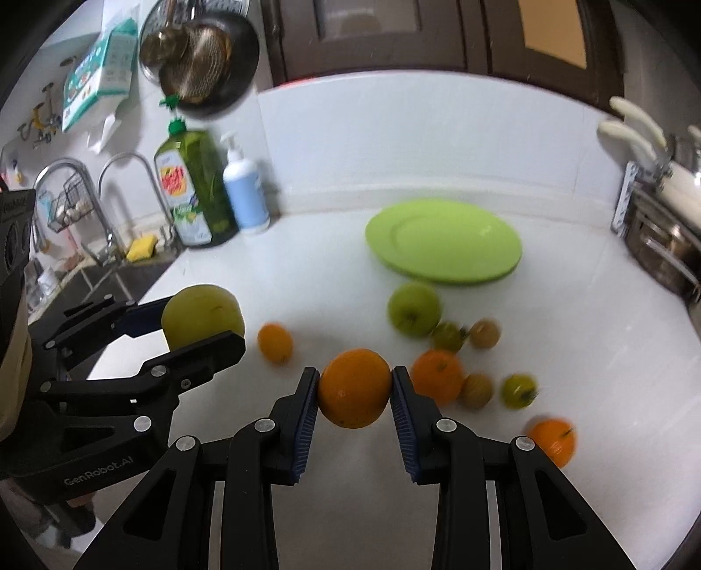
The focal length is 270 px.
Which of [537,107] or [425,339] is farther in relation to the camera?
[537,107]

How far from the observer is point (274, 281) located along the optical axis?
0.341 m

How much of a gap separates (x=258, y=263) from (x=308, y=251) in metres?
0.077

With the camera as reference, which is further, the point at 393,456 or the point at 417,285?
the point at 417,285

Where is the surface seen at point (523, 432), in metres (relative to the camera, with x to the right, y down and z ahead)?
(0.132, 0.101, 0.161)

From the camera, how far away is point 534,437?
0.138 m

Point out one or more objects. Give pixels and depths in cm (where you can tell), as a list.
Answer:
- orange [355, 388]: 10.1 cm
- sink [110, 276]

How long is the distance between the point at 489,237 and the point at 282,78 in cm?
47.7

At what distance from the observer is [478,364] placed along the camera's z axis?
8.51 inches

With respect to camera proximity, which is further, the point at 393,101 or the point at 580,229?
the point at 580,229

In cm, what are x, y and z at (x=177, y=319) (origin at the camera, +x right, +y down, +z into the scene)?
(-8.9, 0.9, 11.5)

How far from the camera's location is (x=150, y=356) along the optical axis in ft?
0.860

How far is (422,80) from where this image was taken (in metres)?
0.311

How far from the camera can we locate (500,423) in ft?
0.563

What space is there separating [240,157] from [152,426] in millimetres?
435

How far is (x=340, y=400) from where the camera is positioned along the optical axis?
0.100 metres

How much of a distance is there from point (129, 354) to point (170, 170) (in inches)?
11.66

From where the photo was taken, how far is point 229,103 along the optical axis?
35.4 cm
